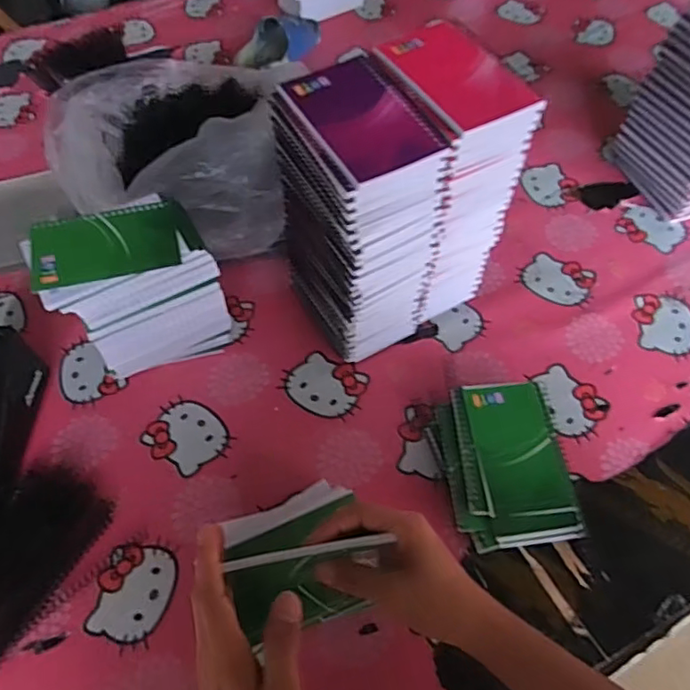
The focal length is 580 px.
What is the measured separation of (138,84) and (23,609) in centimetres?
67.9

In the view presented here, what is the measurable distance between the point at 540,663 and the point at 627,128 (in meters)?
0.69

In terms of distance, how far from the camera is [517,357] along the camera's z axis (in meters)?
0.68

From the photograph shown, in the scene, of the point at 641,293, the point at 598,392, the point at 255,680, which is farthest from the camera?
the point at 641,293

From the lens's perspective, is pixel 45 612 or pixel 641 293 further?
pixel 641 293

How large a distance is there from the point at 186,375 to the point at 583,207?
57.5cm

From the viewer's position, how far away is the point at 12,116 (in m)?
0.92

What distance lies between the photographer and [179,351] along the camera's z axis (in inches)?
25.87

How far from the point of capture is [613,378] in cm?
66.2

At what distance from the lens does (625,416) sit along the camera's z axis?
637mm

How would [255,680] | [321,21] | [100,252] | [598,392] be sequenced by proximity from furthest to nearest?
1. [321,21]
2. [598,392]
3. [100,252]
4. [255,680]

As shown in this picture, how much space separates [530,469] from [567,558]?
0.09m

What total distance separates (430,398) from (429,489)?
0.10 m

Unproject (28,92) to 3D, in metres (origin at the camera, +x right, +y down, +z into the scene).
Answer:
(-0.521, -0.417, 0.950)

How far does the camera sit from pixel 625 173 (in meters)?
0.83

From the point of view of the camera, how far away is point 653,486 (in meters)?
0.60

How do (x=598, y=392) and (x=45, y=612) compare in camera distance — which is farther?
(x=598, y=392)

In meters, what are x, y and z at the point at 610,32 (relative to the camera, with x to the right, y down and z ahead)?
(0.469, -0.553, 1.028)

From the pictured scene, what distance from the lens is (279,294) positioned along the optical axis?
2.380 feet

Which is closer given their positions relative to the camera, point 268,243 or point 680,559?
point 680,559

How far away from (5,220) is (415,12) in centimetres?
80.2

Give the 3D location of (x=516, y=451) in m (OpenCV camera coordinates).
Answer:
(0.165, 0.102, 0.567)

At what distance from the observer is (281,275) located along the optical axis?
740 mm
